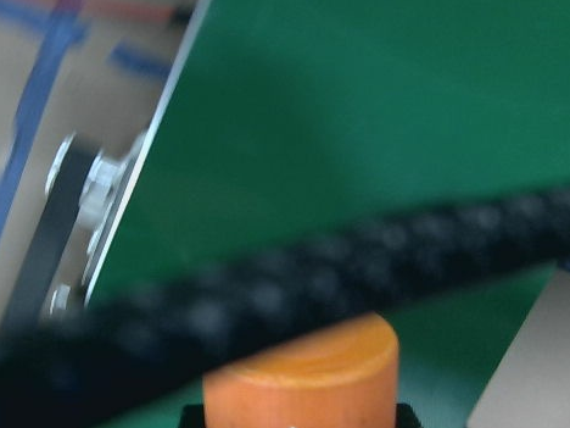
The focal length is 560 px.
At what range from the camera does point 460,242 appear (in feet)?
0.58

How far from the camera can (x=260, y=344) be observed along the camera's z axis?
5.40 inches

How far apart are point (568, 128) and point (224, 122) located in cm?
11.0

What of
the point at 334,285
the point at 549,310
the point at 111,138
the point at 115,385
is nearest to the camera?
the point at 115,385

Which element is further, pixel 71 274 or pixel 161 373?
pixel 71 274

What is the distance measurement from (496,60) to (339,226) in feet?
0.23

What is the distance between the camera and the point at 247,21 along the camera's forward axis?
0.17 metres

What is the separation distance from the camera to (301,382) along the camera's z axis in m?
0.12

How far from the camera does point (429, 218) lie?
0.596 feet

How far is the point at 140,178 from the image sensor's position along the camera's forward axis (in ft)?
0.57

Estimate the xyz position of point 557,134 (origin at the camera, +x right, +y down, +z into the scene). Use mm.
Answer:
(87, -25, 189)

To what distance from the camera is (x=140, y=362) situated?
0.13 m

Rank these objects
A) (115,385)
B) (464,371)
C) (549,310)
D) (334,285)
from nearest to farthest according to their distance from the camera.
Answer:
(115,385) → (334,285) → (464,371) → (549,310)

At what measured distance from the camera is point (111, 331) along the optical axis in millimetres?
130

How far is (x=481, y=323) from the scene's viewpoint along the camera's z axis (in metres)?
0.20

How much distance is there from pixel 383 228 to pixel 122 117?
0.412 ft

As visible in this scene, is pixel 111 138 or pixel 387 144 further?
pixel 111 138

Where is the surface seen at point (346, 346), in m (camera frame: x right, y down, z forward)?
(0.014, 0.030, 0.127)

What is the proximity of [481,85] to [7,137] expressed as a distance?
0.19 meters

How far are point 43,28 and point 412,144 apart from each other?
15.5cm

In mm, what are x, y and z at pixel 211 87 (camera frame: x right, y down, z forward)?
(-22, -38, 171)

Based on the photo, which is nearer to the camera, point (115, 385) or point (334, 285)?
point (115, 385)
